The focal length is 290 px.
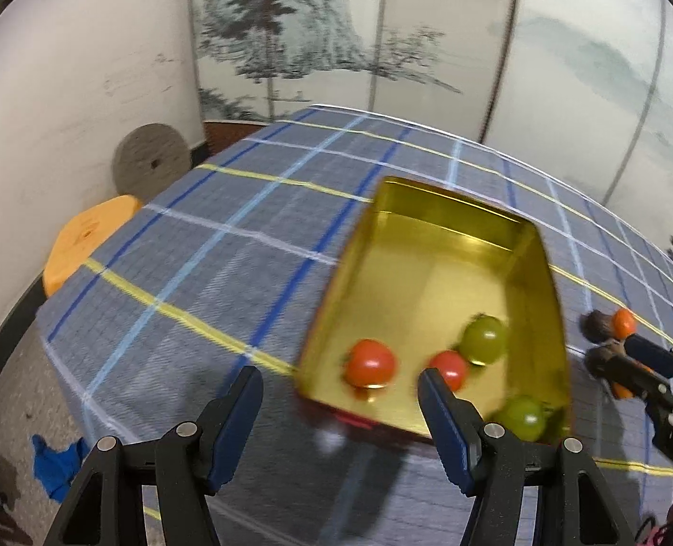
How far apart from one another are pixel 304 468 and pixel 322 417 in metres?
0.04

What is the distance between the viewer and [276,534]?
114 mm

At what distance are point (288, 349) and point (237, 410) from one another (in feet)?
0.41

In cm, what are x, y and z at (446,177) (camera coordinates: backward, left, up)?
(-40.0, -16.4, 14.6)

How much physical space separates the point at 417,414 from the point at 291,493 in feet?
0.32

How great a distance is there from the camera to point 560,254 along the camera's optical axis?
30.3 cm

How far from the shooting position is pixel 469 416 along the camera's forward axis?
0.251 feet

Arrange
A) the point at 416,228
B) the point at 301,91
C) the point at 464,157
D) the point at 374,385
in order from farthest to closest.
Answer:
the point at 301,91 → the point at 464,157 → the point at 416,228 → the point at 374,385

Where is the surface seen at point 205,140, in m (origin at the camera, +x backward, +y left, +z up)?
(-1.543, 0.805, 0.830)

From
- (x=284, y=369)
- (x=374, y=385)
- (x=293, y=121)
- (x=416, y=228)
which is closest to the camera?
(x=374, y=385)

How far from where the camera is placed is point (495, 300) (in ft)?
0.81

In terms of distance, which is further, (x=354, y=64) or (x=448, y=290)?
(x=354, y=64)

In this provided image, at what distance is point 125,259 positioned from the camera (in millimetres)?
257

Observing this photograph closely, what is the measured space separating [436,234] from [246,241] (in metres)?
0.20

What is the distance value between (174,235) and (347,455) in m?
0.27

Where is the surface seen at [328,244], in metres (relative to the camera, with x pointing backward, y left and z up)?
(-0.281, 0.007, 0.027)

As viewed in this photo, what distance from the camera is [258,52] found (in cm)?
102.7

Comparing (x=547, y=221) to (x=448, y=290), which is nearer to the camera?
(x=448, y=290)

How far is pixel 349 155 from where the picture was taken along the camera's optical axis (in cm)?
42.1

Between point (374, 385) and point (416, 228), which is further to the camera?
point (416, 228)

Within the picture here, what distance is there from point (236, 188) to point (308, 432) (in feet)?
0.98

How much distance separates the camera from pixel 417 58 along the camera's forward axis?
787 millimetres

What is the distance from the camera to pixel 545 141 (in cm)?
67.4
